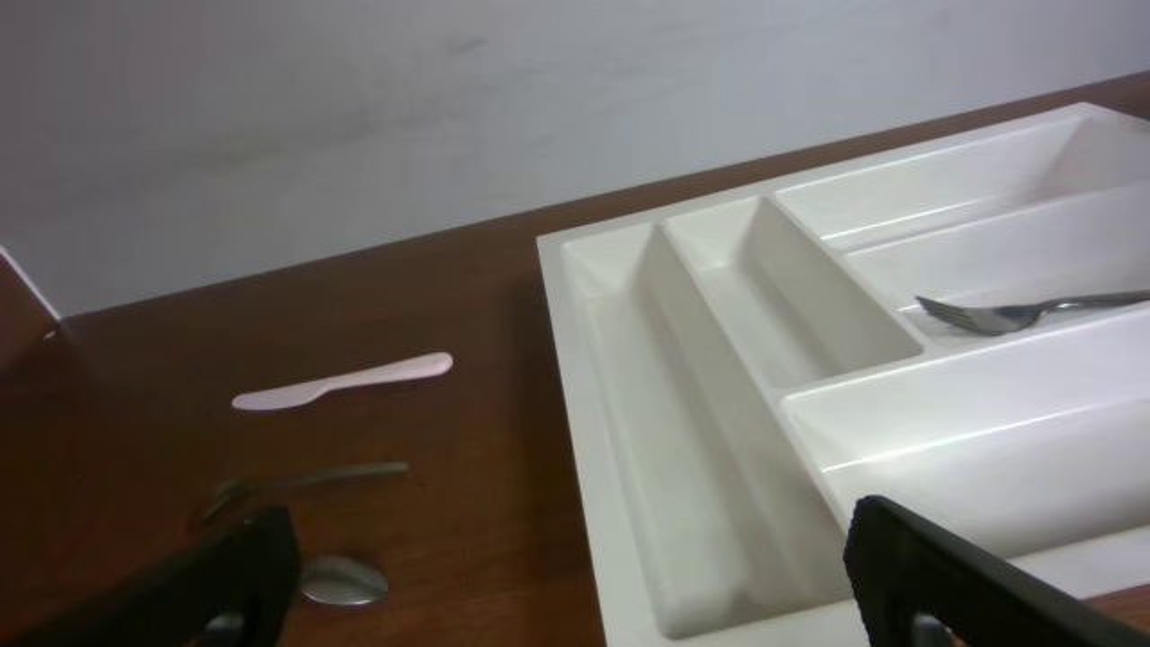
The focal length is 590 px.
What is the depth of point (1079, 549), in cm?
19.3
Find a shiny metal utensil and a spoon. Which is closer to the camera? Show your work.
Shiny metal utensil: pixel (940, 311), depth ≈ 35.2 cm
Spoon: pixel (342, 583), depth ≈ 28.0 cm
Comparison: 28.0 < 35.2
Answer: spoon
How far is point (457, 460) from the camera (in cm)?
34.0
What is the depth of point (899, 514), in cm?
8.3
